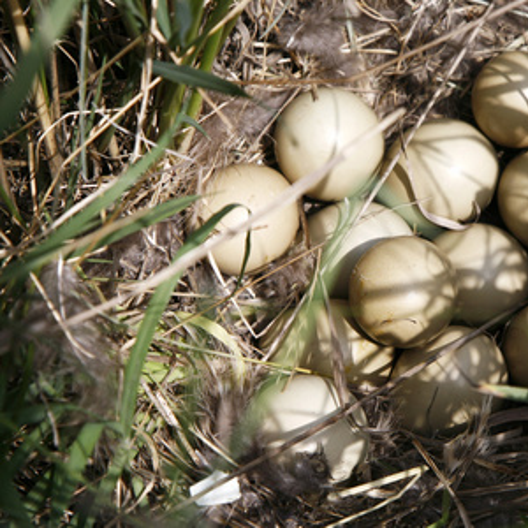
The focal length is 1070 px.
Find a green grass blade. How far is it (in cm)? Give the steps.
Pixel: (154, 324)
Opposite edges: (122, 433), (226, 206)
Size in pixels = sqrt((226 - 122)**2 + (433 - 206)**2) = 250 px
Actual size ~ 7.1 cm
Depth = focal length * actual size / size in pixels = 1070 * 7.1 / 250 = 30.4 cm
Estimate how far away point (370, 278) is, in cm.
35.4
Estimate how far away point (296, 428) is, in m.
0.349
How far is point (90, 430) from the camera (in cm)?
29.8
